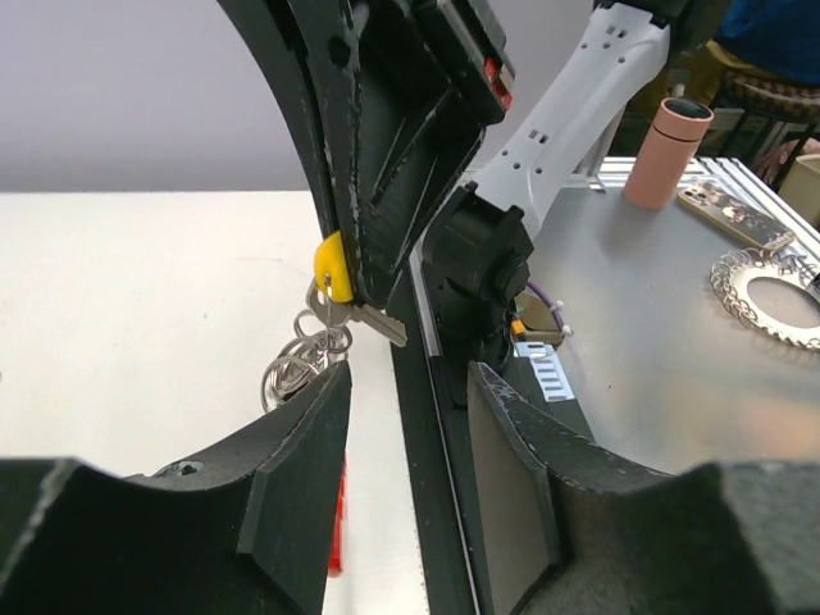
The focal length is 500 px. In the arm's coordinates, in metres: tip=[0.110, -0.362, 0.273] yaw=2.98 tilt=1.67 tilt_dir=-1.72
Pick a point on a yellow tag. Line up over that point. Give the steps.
Yellow tag: at (328, 262)
Going straight down, the gripper lands: below the image
Error right in the image ≈ -0.027 m
Error up in the image ≈ 0.034 m
Image right, in the arm's axes = (cos(yaw), sin(yaw)) = (cos(2.98), sin(2.98)) = (-0.987, 0.161)
Image up, in the arm's axes = (-sin(yaw), cos(yaw)) = (-0.161, -0.987)
Move = error right × image right + error up × image up = -0.027 × (-0.987, 0.161) + 0.034 × (-0.161, -0.987) = (0.021, -0.038) m
Target = tip + move = (0.110, -0.362) + (0.021, -0.038) = (0.131, -0.400) m
Distance to move = √(0.021² + (-0.038)²) = 0.043 m
Lined up before moving (within 0.02 m)? 0.043 ≥ 0.02, so no
